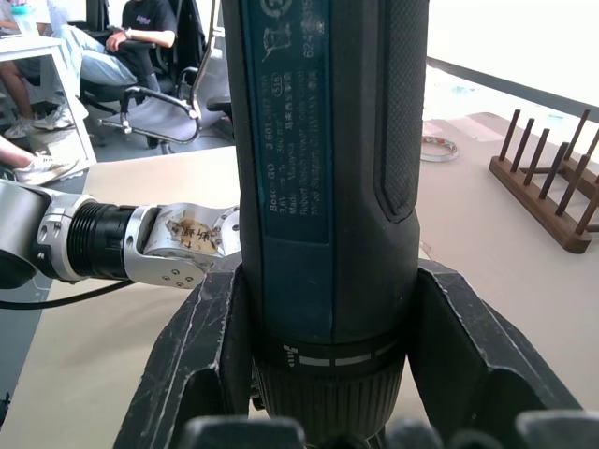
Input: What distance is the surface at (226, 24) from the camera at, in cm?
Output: 6.2 centimetres, roughly.
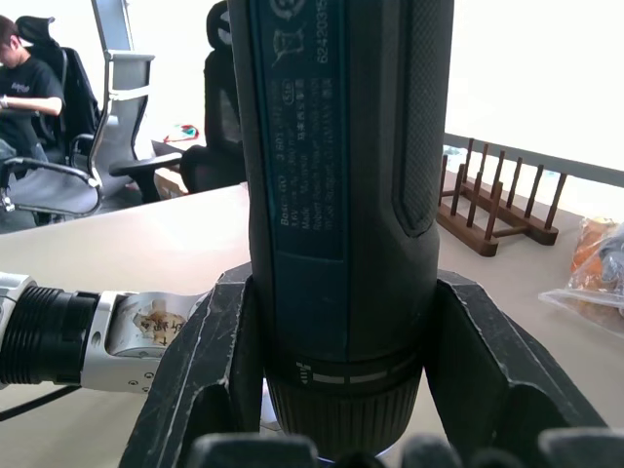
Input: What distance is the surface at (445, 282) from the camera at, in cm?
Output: 7.8 centimetres, roughly.
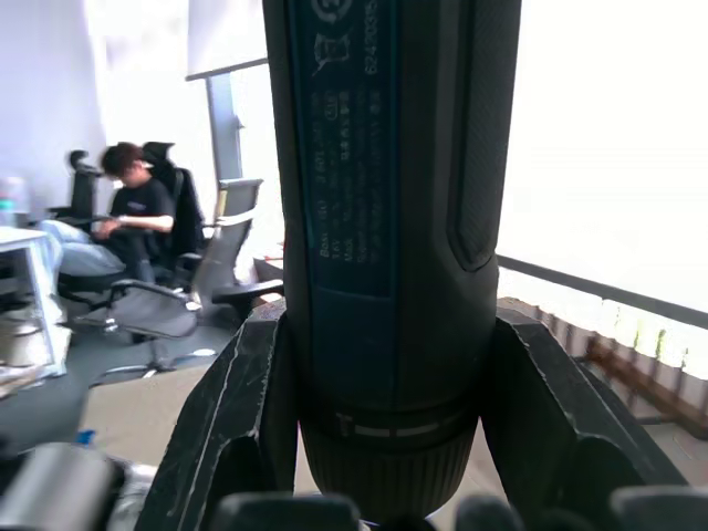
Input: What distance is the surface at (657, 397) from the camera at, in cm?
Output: 54.0 centimetres, roughly.
